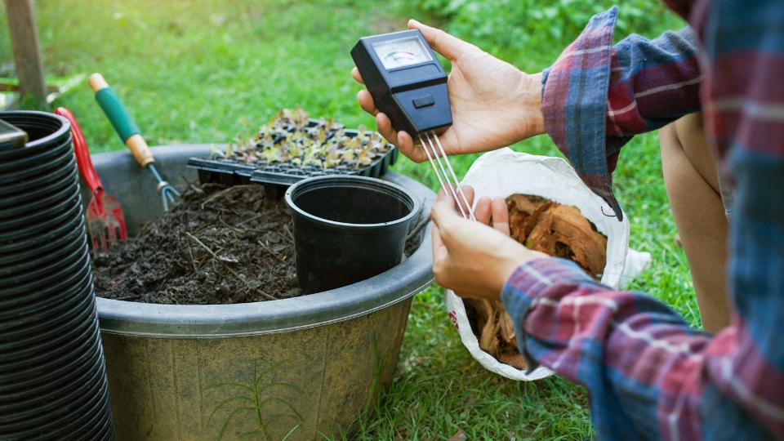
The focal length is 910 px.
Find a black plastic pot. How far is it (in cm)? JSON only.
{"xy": [348, 229], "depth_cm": 113.4}
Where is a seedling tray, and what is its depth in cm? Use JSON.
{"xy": [284, 171], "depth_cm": 139.0}
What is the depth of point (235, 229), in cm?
135.9
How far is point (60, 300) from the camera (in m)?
0.974
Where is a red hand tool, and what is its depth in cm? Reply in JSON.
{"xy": [100, 200], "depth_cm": 143.9}
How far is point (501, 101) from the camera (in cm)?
117.9
